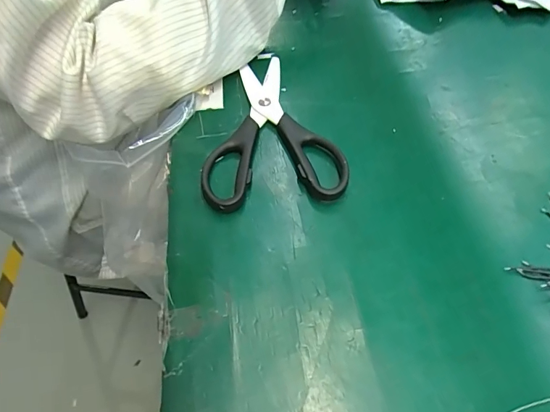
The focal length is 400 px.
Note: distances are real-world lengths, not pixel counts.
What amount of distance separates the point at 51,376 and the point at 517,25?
1460mm

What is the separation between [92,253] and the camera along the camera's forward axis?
64.7 centimetres

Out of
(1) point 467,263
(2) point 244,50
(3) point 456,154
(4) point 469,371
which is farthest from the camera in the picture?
(2) point 244,50

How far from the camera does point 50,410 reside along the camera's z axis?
4.116 ft

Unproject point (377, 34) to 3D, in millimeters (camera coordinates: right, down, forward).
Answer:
(115, -192, 449)

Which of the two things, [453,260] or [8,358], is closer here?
[453,260]

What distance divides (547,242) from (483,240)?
4.3 cm

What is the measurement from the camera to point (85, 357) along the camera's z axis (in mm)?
1284

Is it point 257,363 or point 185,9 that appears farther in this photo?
point 185,9

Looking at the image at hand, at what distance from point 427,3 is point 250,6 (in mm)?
219

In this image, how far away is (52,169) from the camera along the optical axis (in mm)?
512

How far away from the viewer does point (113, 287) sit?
938mm

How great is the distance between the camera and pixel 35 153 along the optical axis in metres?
0.519

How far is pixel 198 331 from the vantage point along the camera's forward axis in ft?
0.812

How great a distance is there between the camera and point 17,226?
58.2 cm

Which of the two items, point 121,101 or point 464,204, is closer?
point 464,204

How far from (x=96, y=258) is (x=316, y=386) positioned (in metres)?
0.537

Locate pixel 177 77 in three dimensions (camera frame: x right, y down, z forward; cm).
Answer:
(-8.4, -11.1, 34.7)

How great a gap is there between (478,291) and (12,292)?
1307mm

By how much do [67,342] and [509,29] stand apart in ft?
4.500

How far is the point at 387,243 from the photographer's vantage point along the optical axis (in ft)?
0.933

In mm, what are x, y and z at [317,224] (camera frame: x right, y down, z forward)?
(31, 14, 297)

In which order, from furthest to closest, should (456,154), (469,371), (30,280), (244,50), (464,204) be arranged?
(30,280) → (244,50) → (456,154) → (464,204) → (469,371)
